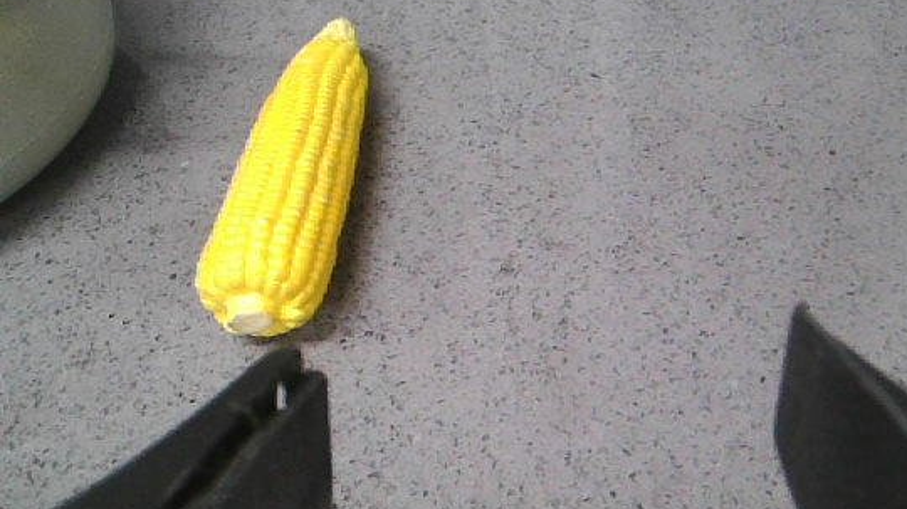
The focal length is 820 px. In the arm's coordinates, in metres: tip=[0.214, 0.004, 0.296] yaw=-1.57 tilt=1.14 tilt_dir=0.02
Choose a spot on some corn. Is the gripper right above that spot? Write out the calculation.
Corn: pixel (266, 261)
Where the gripper would land: below the image
Error right in the image ≈ -0.112 m
Error up in the image ≈ 0.137 m
Image right, in the arm's axes = (cos(yaw), sin(yaw)) = (cos(-1.57), sin(-1.57)) = (0.001, -1.000)
Image up, in the arm's axes = (-sin(yaw), cos(yaw)) = (1.000, 0.001)
Move = error right · image right + error up · image up = -0.112 · (0.001, -1.000) + 0.137 · (1.000, 0.001) = (0.137, 0.112) m
Goal = tip + move = (0.214, 0.004) + (0.137, 0.112) = (0.351, 0.116) m
Distance to move = √(0.137² + 0.112²) = 0.177 m
Lined up (within 0.02 m)? 0.177 ≥ 0.02, so no
